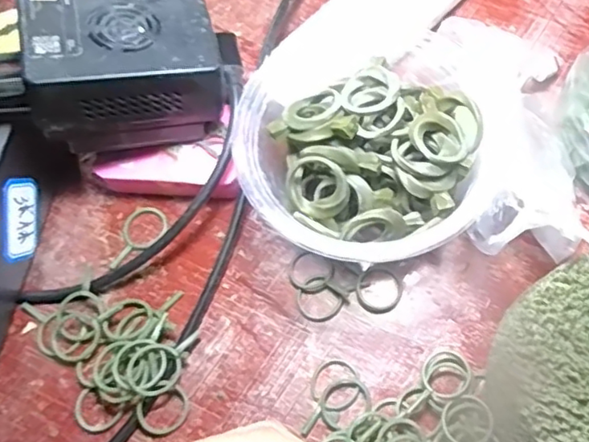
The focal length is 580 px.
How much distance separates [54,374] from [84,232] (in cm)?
6.9

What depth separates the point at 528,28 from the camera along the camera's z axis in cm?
32.0

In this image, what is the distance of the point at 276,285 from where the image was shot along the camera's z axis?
0.288m

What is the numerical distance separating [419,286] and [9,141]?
198mm

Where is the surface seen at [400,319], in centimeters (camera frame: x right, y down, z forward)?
(5.2, 4.7, 27.3)

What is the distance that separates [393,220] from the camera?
0.793ft

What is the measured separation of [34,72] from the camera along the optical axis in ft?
0.807

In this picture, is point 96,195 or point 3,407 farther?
point 96,195

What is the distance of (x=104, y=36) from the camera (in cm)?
26.2

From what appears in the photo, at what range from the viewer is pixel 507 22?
0.323m

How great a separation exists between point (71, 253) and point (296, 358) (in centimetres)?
12.6

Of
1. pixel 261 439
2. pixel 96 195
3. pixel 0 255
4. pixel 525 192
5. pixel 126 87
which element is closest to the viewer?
pixel 261 439

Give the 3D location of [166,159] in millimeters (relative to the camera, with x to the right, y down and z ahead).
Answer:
(-60, -31, 300)

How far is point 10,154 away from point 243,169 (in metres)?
0.113

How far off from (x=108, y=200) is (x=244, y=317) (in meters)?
0.097

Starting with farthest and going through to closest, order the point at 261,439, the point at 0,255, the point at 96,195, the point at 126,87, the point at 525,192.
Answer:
the point at 96,195 > the point at 0,255 > the point at 126,87 > the point at 525,192 > the point at 261,439

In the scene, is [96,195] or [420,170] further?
[96,195]

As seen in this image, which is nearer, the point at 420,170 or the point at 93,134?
the point at 420,170

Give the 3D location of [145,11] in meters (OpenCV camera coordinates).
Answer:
(-0.064, -0.094, 0.269)

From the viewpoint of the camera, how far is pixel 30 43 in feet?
0.826

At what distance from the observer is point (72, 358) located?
0.288 metres

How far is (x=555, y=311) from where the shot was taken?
21.5cm

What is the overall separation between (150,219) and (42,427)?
0.336 feet
